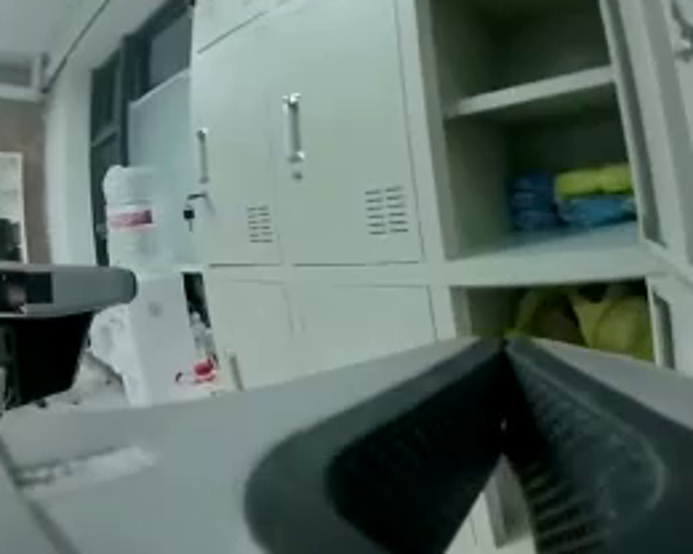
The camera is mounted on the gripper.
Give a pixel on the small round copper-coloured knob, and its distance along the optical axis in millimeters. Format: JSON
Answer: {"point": null, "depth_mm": null}
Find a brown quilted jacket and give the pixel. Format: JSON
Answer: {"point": null}
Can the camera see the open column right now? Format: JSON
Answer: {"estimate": true}
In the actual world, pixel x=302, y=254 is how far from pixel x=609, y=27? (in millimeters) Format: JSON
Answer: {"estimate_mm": 559}
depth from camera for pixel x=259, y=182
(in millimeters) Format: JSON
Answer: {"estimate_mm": 737}
